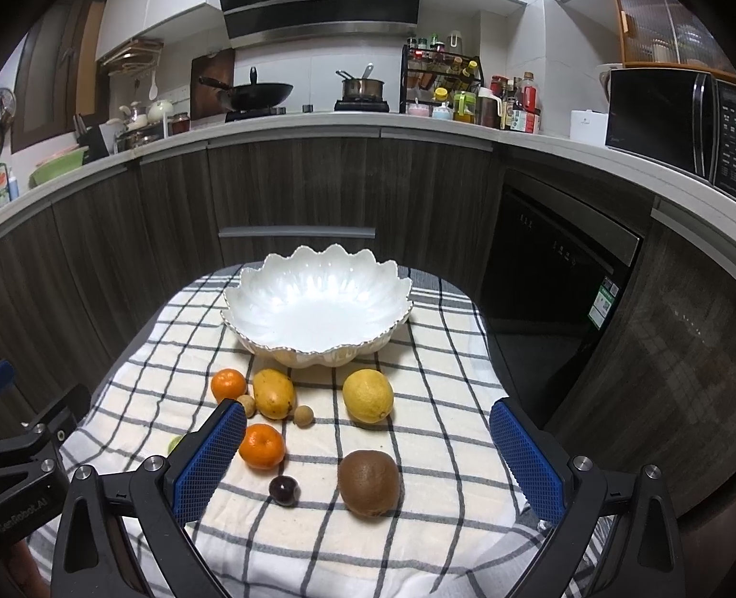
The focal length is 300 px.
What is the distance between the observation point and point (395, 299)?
0.46 meters

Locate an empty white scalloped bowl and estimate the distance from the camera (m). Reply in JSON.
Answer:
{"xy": [315, 305], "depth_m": 0.494}

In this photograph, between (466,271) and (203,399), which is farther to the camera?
(466,271)

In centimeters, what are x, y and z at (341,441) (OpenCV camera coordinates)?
(-2.8, 15.3, 29.0)

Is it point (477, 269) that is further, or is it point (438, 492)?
point (477, 269)

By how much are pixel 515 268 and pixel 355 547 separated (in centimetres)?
77.4

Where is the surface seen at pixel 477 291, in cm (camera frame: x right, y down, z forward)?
(42.1, -3.1, 108.1)

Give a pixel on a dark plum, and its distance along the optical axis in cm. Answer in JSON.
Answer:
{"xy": [284, 490], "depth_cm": 21.6}

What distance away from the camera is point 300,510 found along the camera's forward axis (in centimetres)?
21.7

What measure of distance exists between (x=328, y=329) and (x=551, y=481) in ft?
1.31

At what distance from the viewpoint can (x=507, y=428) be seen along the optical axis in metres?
0.09

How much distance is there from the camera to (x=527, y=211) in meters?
0.67

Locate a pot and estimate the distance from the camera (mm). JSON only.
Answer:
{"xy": [362, 86], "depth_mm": 894}

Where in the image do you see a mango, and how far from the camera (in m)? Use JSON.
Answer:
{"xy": [273, 393], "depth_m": 0.300}

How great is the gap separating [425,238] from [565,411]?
2.294 ft

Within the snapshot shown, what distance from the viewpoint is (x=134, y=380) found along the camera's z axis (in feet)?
1.06

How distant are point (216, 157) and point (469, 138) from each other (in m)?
0.83

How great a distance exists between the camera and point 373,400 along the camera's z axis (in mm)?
288

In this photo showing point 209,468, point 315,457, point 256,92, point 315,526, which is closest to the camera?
point 209,468

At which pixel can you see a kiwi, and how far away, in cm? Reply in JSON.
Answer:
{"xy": [369, 482], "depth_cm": 20.7}

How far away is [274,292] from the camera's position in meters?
0.49

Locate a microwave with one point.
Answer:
(674, 124)

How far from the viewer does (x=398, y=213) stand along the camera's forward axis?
3.065 feet
